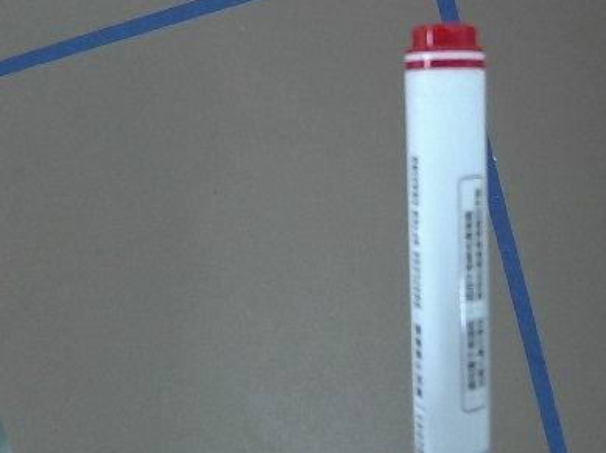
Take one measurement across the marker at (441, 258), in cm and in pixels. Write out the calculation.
True size: about 1.3 cm
Endpoints: (410, 259), (486, 257)
Apparent size = sqrt((486 - 410)^2 + (259 - 257)^2) = 76 px
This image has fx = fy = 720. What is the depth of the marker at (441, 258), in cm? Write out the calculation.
Distance = focal length * true size / apparent size = 720 * 1.3 / 76 = 12.3 cm
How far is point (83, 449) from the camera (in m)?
0.520
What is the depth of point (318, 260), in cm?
45.2
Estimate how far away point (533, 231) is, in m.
0.417
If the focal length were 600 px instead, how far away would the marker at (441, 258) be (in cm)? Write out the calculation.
Distance = focal length * true size / apparent size = 600 * 1.3 / 76 = 10.3 cm
